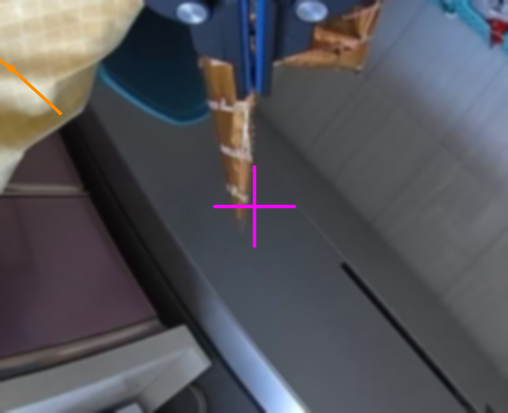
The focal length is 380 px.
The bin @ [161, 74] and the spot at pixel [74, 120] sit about 55.1 cm from each other.
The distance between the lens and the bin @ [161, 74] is 40.7 cm.
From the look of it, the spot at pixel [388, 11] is 129.2 cm from the camera.
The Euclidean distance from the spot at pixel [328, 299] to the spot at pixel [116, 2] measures 74.7 cm.
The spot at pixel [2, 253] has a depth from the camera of 49.3 cm.
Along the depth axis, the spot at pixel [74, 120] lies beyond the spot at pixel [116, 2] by 65.3 cm.
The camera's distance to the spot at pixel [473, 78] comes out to 114.5 cm.
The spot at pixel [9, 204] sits 56.6 cm from the camera.
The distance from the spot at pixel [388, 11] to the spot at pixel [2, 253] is 149.1 cm.
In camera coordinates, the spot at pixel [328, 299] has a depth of 81.2 cm.
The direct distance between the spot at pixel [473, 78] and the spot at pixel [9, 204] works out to 143.2 cm.
